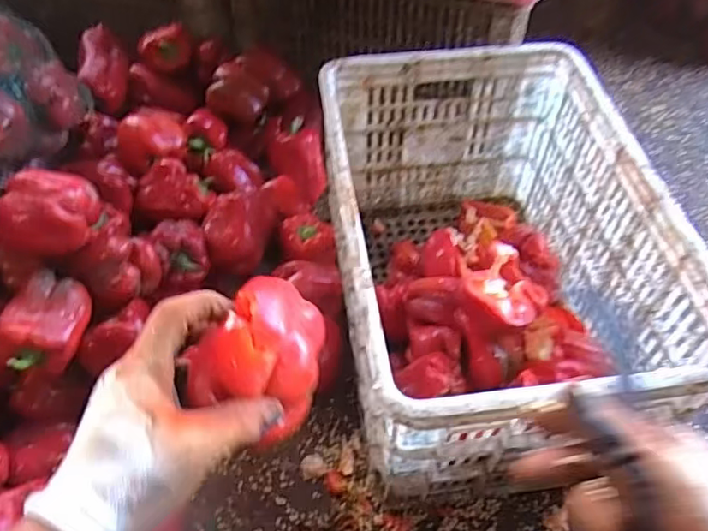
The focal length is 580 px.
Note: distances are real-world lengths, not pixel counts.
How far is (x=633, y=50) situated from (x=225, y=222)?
985mm

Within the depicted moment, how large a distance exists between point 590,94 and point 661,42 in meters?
0.624

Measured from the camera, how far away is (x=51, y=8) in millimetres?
1142

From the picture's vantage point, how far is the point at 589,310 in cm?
76.7

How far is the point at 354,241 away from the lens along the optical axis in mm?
579

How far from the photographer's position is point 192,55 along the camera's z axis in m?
1.014

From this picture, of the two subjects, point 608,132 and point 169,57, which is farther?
point 169,57

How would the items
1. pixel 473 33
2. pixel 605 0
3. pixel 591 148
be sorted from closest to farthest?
pixel 591 148, pixel 473 33, pixel 605 0

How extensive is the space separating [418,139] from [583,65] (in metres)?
0.243

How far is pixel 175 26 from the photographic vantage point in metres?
0.988

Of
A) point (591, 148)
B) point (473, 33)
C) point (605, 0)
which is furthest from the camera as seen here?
point (605, 0)

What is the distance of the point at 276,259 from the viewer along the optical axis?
0.869 meters

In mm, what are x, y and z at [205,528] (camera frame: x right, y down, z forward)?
(-173, 305, 669)

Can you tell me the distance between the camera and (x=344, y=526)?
2.196ft

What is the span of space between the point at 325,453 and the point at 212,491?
0.142 metres

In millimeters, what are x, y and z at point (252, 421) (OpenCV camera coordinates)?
(-61, 94, 348)

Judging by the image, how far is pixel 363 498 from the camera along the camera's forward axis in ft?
2.255

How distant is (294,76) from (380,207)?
27.7 centimetres

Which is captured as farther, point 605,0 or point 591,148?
point 605,0

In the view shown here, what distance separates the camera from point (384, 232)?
0.933 meters

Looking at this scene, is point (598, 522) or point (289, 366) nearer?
point (289, 366)

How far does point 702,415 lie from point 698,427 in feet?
0.059

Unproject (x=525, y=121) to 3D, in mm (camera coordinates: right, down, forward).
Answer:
(254, -214, 861)
